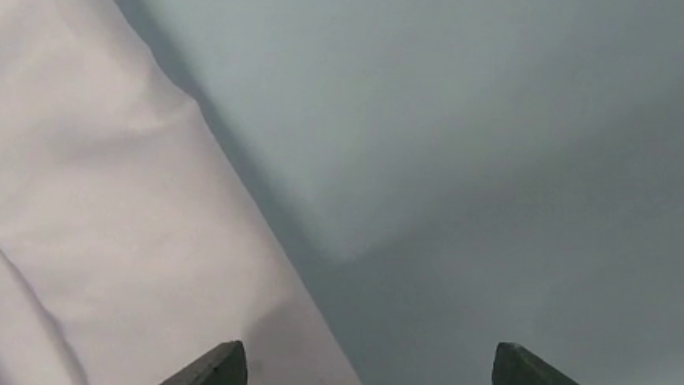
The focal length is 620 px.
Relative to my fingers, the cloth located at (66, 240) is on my left.
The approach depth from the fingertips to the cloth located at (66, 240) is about 3.2 cm.
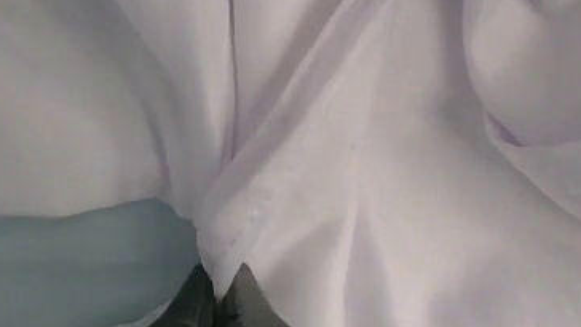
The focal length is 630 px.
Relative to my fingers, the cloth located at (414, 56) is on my right.
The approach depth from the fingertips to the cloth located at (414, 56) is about 3.5 cm.
